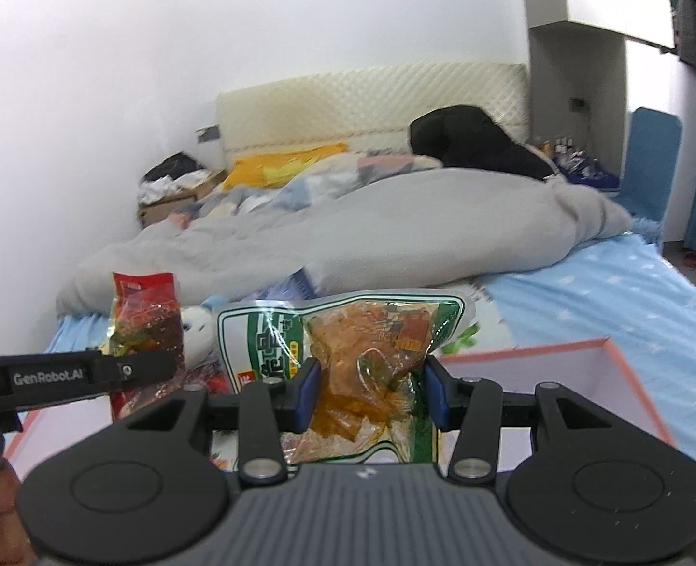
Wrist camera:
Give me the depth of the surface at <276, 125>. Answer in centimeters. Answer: About 191 cm.
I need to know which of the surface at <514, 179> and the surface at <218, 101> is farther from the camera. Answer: The surface at <218, 101>.
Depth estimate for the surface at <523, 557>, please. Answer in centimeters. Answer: About 3 cm.
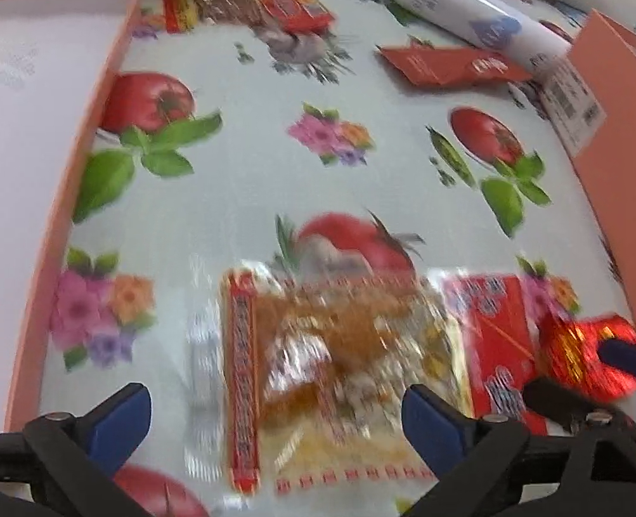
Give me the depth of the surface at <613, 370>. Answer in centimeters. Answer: About 22 cm.
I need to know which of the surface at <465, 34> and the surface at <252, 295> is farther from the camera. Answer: The surface at <465, 34>.
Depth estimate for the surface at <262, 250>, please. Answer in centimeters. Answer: About 24 cm.
